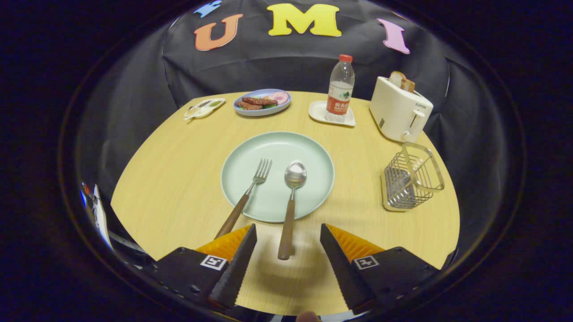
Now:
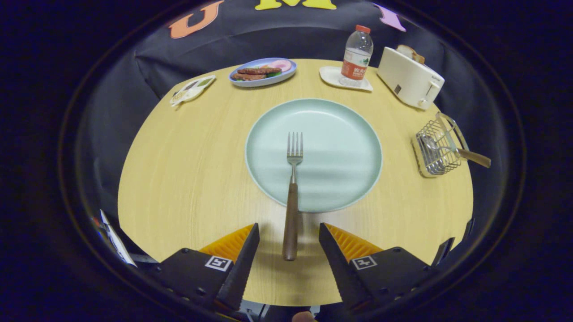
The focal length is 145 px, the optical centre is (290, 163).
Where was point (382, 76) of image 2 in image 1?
[372, 110]
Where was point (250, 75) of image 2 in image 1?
[250, 104]
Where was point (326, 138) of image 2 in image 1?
[288, 167]
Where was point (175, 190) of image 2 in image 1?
[169, 186]
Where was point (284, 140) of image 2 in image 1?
[256, 164]
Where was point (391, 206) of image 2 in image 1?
hidden
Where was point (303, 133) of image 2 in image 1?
[272, 160]
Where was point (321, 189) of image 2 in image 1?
[270, 206]
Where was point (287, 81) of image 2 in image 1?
[279, 113]
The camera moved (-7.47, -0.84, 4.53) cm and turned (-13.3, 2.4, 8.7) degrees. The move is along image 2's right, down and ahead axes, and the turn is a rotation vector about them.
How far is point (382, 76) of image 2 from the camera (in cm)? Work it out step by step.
Same point in image 1: (372, 110)
Lens distortion: too large to triangulate
Estimated depth ~ 30.4 cm
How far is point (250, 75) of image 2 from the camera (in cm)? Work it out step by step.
Same point in image 1: (250, 104)
Lens distortion: too large to triangulate
Estimated depth ~ 30.0 cm
